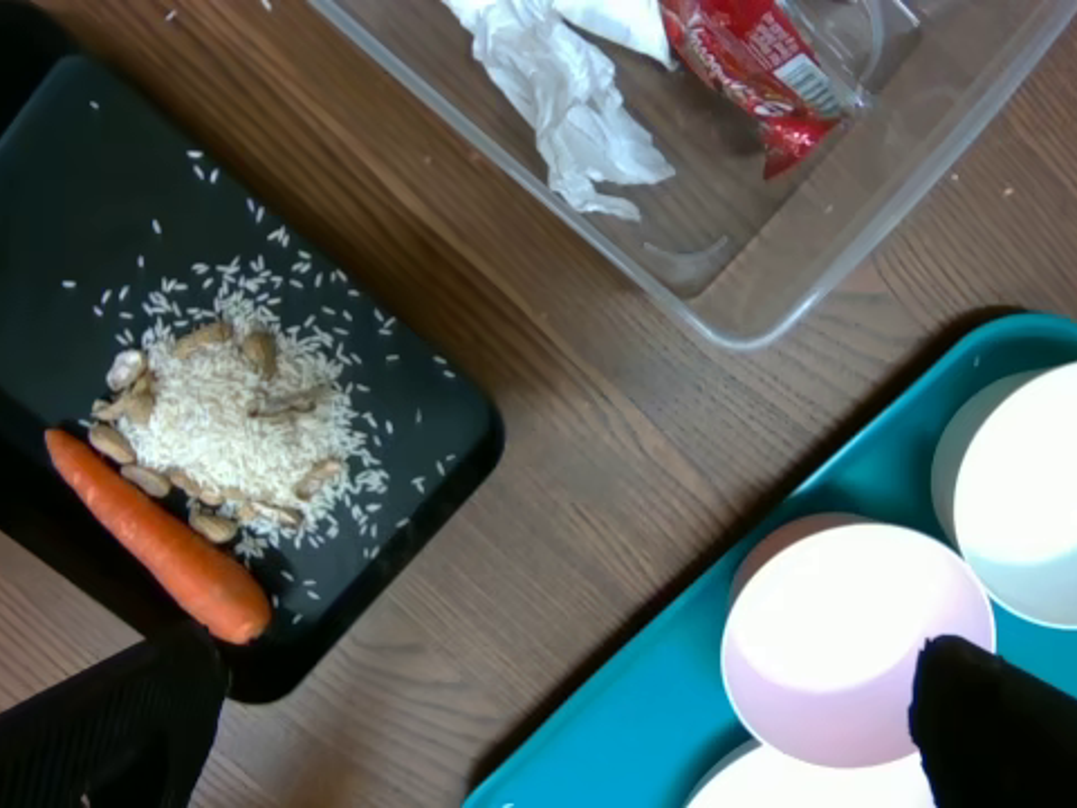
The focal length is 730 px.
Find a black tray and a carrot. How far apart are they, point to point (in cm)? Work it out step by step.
Black tray: pixel (21, 176), depth ≈ 31.7 cm
Carrot: pixel (200, 575), depth ≈ 32.9 cm
Offset across the image ≈ 19.3 cm
Depth offset = 32.9 − 31.7 = 1.2 cm
Straight-line distance = √(offset across the image² + depth offset²) = √(19.3² + 1.2²) = 19.3 cm
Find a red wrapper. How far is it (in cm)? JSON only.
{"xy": [734, 37], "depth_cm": 29.4}
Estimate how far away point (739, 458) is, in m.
0.351
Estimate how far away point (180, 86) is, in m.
0.315
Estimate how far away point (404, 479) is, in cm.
34.7
